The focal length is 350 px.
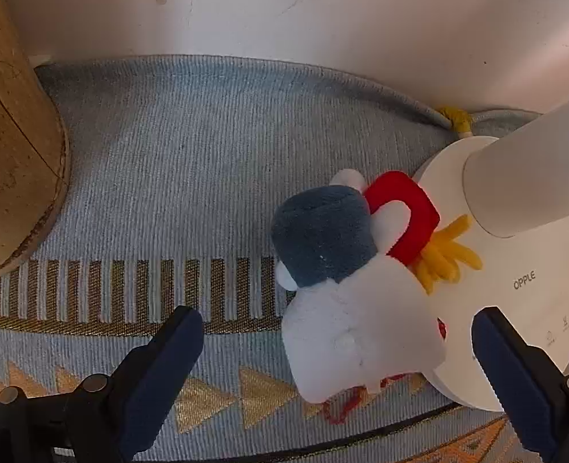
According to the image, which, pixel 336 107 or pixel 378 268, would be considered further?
pixel 336 107

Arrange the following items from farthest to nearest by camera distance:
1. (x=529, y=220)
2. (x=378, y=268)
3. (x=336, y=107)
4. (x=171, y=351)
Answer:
(x=336, y=107) → (x=529, y=220) → (x=378, y=268) → (x=171, y=351)

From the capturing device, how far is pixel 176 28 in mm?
124

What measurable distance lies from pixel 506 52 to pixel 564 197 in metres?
0.080

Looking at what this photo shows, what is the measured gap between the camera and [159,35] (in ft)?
0.412

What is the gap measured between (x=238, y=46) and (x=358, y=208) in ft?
0.290

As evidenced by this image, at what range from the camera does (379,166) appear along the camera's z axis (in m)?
0.169

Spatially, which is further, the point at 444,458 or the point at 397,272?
the point at 444,458

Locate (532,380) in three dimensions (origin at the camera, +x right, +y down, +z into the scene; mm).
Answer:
(58, 38, 64)

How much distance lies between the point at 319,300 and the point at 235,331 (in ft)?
0.144

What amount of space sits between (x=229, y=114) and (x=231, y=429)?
0.452 feet

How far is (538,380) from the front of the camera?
62 millimetres

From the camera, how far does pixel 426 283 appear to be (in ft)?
0.454

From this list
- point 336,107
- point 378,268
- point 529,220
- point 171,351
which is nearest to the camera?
point 171,351

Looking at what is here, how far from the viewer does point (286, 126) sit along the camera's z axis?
0.530 feet

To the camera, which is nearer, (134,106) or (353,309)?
(353,309)

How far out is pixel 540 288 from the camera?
0.521 ft

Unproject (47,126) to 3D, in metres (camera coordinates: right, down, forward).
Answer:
(-0.093, -0.038, 0.108)

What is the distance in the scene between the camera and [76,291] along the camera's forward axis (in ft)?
0.414

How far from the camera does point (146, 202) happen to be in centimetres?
14.1

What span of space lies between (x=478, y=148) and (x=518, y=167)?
4.6 centimetres

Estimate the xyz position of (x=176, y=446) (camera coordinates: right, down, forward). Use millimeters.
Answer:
(-48, 88, 121)

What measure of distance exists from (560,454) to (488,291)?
0.394 feet
